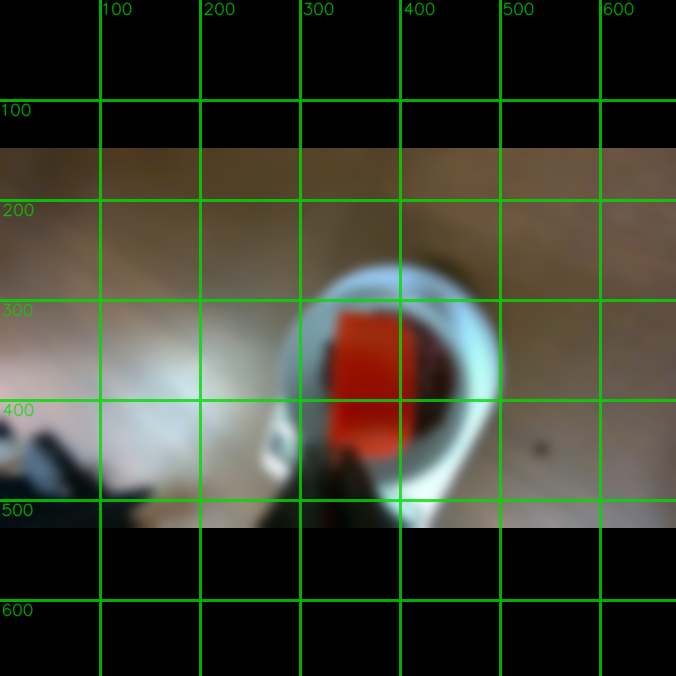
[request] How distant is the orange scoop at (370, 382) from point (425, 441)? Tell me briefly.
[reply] 5.0 inches
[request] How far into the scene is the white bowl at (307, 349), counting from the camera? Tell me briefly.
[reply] Maybe 9.5 inches.
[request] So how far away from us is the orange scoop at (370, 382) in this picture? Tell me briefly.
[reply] It's 4.2 inches away.
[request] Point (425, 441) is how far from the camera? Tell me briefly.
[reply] 8.4 inches, roughly.
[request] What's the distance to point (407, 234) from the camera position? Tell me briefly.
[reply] Point (407, 234) sits about 10.9 inches away.
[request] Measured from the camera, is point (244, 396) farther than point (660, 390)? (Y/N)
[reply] Y
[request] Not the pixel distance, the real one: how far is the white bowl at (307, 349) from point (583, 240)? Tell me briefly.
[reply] They're about 7.8 inches apart.
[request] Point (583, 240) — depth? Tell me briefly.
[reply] It's about 8.9 inches away.
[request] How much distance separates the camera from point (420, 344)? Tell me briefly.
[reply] Approximately 8.7 inches.
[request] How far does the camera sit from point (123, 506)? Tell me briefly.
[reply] 8.6 inches from the camera.
